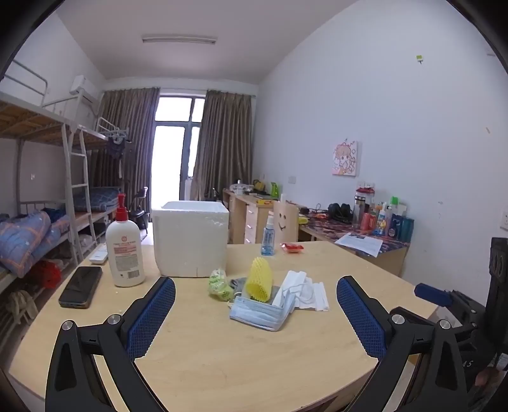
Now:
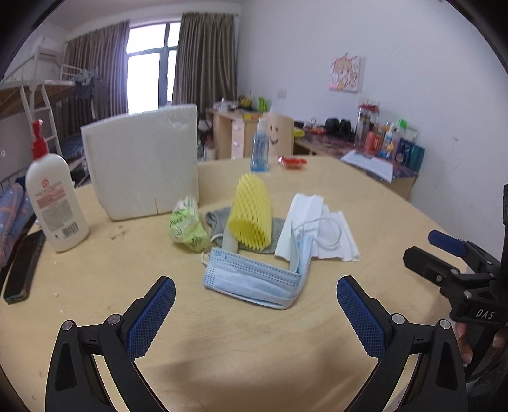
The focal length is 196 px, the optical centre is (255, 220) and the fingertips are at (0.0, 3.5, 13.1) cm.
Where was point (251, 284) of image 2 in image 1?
[257, 315]
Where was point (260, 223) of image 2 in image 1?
[264, 286]
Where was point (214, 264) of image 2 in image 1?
[236, 305]
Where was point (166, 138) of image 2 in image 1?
[210, 231]
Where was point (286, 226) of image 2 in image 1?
[280, 290]
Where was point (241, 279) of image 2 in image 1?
[252, 313]
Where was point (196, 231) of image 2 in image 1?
[226, 288]
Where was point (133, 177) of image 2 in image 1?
[185, 251]
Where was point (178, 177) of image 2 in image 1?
[214, 256]
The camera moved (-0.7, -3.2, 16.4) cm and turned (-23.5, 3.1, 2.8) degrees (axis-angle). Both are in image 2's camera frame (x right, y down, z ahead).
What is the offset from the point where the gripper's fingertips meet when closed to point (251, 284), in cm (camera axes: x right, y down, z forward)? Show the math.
Match in image 1: (257, 315)
Lens distortion: too large to triangulate
Estimated depth ≈ 17.3 cm
Right of the camera ≈ -0.4 cm
Down from the camera ≈ 5.9 cm
Offset = (right, down, depth) − fingertips = (-0.4, 5.9, 17.3) − (0.0, 3.5, 13.1) = (-0.4, 2.4, 4.2) cm
If I closed now, would that point be between the fingertips? no
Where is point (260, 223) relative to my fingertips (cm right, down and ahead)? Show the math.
Match in image 1: (264, 286)
Lens distortion: too large to triangulate
Estimated depth ≈ 22.0 cm
Right of the camera = (x − centre x) × depth / focal length = (260 − 255) × 22.0 / 196 = 0.6 cm
Down from the camera = (y − centre y) × depth / focal length = (223 − 220) × 22.0 / 196 = 0.3 cm
Offset = (right, down, depth) − fingertips = (0.6, 0.3, 22.0) − (0.0, 3.5, 13.1) = (0.6, -3.2, 8.9) cm
If I closed now, would that point be between the fingertips? no
